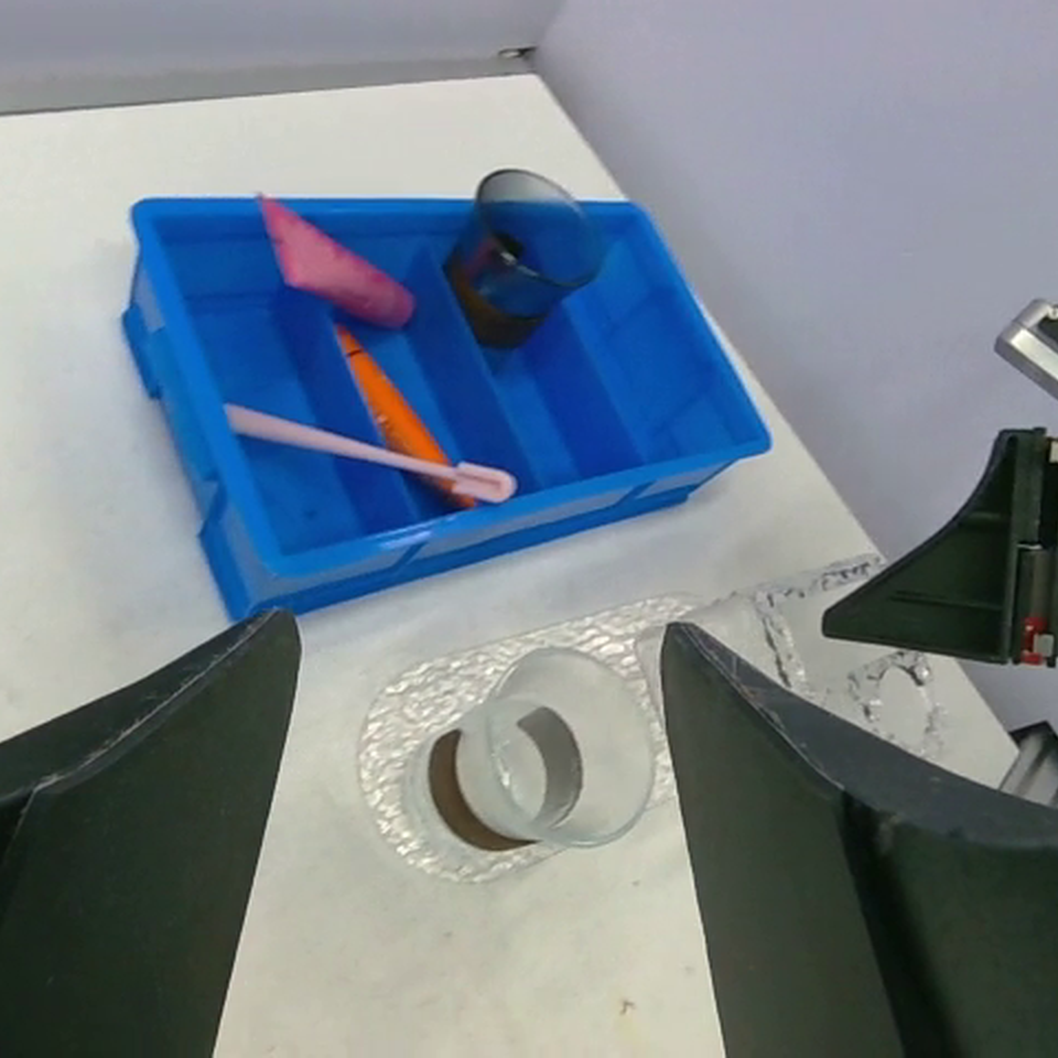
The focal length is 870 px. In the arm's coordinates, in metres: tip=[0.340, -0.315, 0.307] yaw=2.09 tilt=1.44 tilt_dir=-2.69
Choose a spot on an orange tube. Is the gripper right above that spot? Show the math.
Orange tube: pixel (395, 397)
Spot straight below the gripper: (174, 879)
Error right in the image ≈ 0.061 m
Error up in the image ≈ 0.256 m
Image right, in the arm's axes = (cos(yaw), sin(yaw)) = (cos(2.09), sin(2.09)) = (-0.496, 0.868)
Image up, in the arm's axes = (-sin(yaw), cos(yaw)) = (-0.868, -0.496)
Move = error right * image right + error up * image up = 0.061 * (-0.496, 0.868) + 0.256 * (-0.868, -0.496) = (-0.252, -0.074) m
Target = tip + move = (0.340, -0.315) + (-0.252, -0.074) = (0.088, -0.389) m
Distance to move = sqrt((-0.252)^2 + (-0.074)^2) = 0.263 m
Lined up (within 0.02 m)? 0.263 >= 0.02, so no
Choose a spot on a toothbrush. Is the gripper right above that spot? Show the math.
Toothbrush: pixel (366, 452)
Spot straight below the gripper: (174, 879)
Error right in the image ≈ 0.042 m
Error up in the image ≈ 0.196 m
Image right, in the arm's axes = (cos(yaw), sin(yaw)) = (cos(2.09), sin(2.09)) = (-0.496, 0.868)
Image up, in the arm's axes = (-sin(yaw), cos(yaw)) = (-0.868, -0.496)
Move = error right * image right + error up * image up = 0.042 * (-0.496, 0.868) + 0.196 * (-0.868, -0.496) = (-0.191, -0.061) m
Target = tip + move = (0.340, -0.315) + (-0.191, -0.061) = (0.149, -0.376) m
Distance to move = sqrt((-0.191)^2 + (-0.061)^2) = 0.201 m
Lined up (within 0.02 m)? 0.201 >= 0.02, so no
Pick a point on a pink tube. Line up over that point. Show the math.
Pink tube: pixel (333, 261)
Spot straight below the gripper: (174, 879)
Error right in the image ≈ 0.003 m
Error up in the image ≈ 0.284 m
Image right, in the arm's axes = (cos(yaw), sin(yaw)) = (cos(2.09), sin(2.09)) = (-0.496, 0.868)
Image up, in the arm's axes = (-sin(yaw), cos(yaw)) = (-0.868, -0.496)
Move = error right * image right + error up * image up = 0.003 * (-0.496, 0.868) + 0.284 * (-0.868, -0.496) = (-0.248, -0.138) m
Target = tip + move = (0.340, -0.315) + (-0.248, -0.138) = (0.092, -0.453) m
Distance to move = sqrt((-0.248)^2 + (-0.138)^2) = 0.284 m
Lined up already (within 0.02 m)? 0.284 >= 0.02, so no
